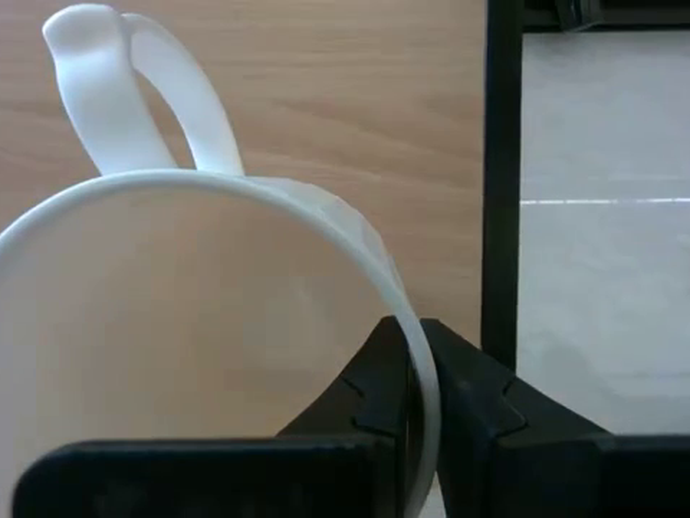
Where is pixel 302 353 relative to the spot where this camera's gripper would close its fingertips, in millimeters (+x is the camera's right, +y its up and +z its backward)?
(-30, -7, -22)

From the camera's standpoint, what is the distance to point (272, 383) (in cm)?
13.1

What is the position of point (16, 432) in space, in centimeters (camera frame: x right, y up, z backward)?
(-7.4, -3.9, -11.1)

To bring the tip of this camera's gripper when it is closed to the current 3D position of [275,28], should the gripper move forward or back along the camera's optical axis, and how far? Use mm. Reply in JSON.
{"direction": "forward", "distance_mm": 70}

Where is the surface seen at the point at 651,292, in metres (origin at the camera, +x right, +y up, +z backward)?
(0.205, -0.023, -0.297)

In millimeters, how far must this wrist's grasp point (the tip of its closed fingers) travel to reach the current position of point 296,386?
42

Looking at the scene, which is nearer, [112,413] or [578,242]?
[112,413]

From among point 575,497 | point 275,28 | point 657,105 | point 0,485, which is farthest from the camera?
point 657,105

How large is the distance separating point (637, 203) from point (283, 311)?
27.3cm

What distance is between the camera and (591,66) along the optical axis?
0.30 m

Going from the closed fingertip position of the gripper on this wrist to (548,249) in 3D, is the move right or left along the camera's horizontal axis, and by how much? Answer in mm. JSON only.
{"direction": "right", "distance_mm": 117}

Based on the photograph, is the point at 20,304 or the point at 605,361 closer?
the point at 20,304

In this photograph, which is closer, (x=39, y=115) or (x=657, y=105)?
(x=39, y=115)

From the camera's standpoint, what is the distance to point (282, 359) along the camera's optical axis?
13.1 centimetres

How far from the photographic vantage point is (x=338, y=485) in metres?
0.04

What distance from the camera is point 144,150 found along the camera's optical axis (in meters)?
0.11

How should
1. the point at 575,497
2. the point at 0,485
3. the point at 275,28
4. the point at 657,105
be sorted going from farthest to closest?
the point at 657,105 → the point at 275,28 → the point at 0,485 → the point at 575,497

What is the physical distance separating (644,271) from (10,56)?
35.6 centimetres

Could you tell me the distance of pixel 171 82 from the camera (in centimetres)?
11.9

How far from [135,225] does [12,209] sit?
4.25 inches

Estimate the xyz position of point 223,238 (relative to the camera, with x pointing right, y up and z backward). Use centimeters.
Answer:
(-3.1, 0.5, -12.3)

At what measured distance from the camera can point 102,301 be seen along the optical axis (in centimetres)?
12.1

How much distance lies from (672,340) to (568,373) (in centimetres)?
7.2

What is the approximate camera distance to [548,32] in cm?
30.1

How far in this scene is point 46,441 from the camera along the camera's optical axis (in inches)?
4.53

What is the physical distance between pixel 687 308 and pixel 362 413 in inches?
12.74

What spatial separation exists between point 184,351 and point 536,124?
10.54 inches
